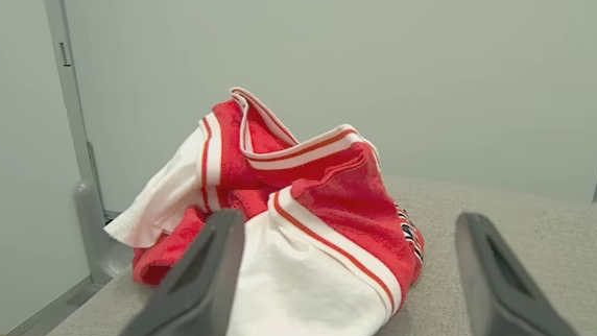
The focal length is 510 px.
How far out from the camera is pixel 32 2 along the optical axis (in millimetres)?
729

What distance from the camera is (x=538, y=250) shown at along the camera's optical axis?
1.315ft

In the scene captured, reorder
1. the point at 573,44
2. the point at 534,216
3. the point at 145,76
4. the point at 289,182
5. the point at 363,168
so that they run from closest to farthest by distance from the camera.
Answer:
the point at 363,168 < the point at 289,182 < the point at 534,216 < the point at 573,44 < the point at 145,76

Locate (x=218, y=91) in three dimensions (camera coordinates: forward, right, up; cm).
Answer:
(95.3, -14.3, 14.0)

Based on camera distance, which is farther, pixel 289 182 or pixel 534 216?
pixel 534 216

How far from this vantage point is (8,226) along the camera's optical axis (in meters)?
0.740

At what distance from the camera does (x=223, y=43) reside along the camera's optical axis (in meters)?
0.919

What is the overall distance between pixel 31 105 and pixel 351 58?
1.595 feet

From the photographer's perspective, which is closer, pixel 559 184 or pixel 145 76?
pixel 559 184

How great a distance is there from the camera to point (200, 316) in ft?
0.262

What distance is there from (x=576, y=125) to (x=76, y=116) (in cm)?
78.4

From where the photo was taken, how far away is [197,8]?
2.994 feet

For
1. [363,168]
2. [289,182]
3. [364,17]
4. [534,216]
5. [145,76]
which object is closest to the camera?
[363,168]

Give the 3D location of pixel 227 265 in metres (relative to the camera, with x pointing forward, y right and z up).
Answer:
(0.092, -0.013, -0.018)

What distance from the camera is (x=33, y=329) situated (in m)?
0.803

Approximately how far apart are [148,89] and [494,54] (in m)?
0.628

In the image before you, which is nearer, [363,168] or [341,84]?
[363,168]

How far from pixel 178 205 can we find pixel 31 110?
18.69 inches

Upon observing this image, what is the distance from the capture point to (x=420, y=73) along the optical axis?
2.709ft

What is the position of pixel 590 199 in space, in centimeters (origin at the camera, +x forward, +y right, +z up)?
(80.3, 48.1, -5.1)

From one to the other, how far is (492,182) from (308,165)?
1.971 feet

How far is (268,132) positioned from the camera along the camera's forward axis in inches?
16.11

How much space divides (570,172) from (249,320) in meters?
0.710
